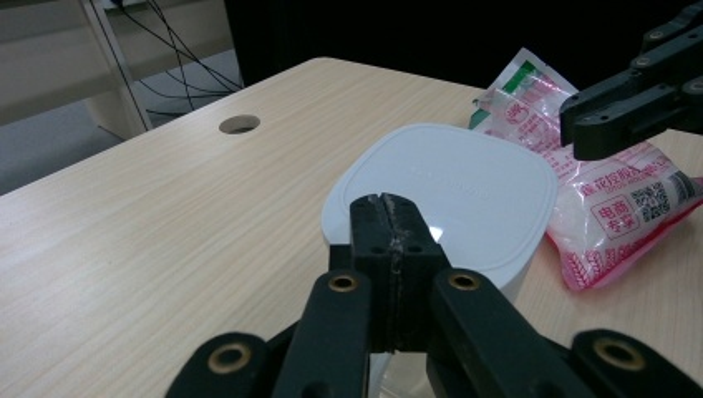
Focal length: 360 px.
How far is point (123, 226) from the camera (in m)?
0.301
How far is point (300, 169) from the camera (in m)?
0.356
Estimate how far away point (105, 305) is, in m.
0.239
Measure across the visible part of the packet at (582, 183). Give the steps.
Actual size ~ 16.8 cm
Edges: (485, 93), (651, 247)
Apparent size = sqrt((651 - 485)**2 + (247 - 93)**2) = 226 px
